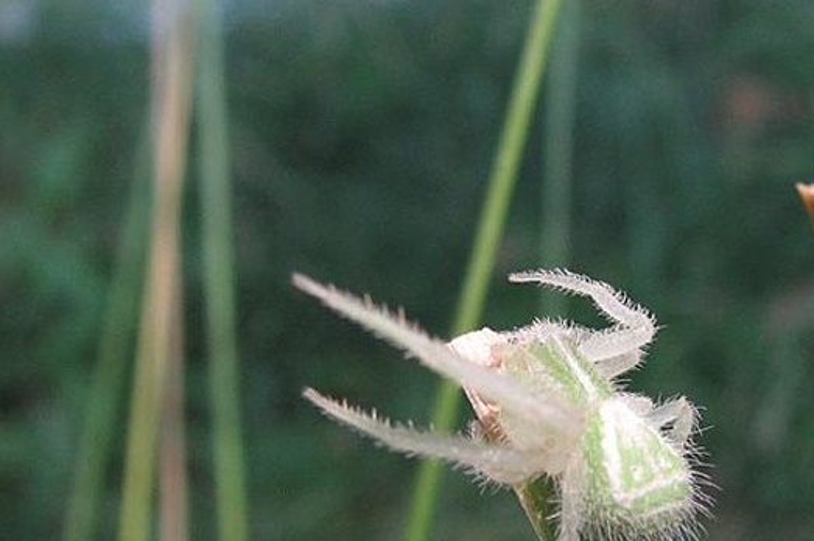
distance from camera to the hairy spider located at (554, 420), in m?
0.046 m
